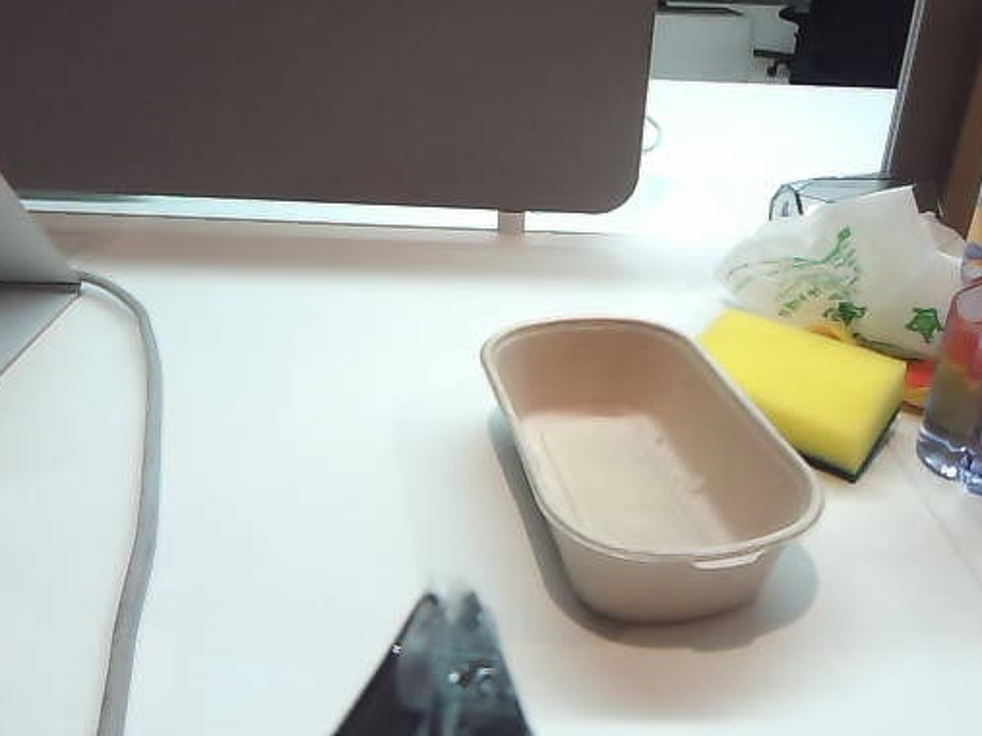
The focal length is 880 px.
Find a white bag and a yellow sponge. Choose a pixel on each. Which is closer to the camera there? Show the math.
White bag: at (870, 266), depth ≈ 49.7 cm
Yellow sponge: at (831, 396), depth ≈ 43.0 cm
Depths: 43.0 < 49.7
Closer: yellow sponge
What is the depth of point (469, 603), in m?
0.340
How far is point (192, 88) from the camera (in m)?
0.661
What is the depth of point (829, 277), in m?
0.515
